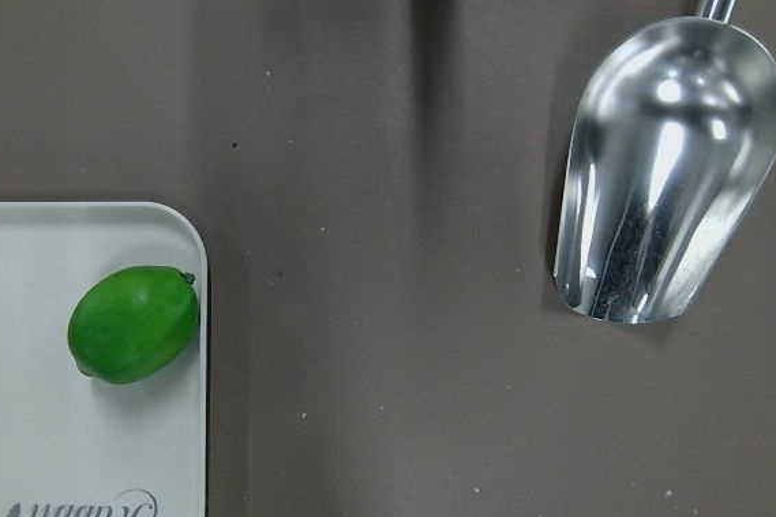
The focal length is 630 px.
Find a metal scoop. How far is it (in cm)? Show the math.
Pixel: (658, 163)
Endpoints: (578, 109), (745, 209)
Span in the image = sqrt((745 - 578)**2 + (209 - 109)**2) = 195 px
Physical span ~ 9.7 cm
Depth = focal length * physical span / span in the image = 630 * 9.7 / 195 = 31.3 cm
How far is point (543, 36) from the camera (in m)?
0.345
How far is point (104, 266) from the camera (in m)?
0.354
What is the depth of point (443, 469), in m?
0.349
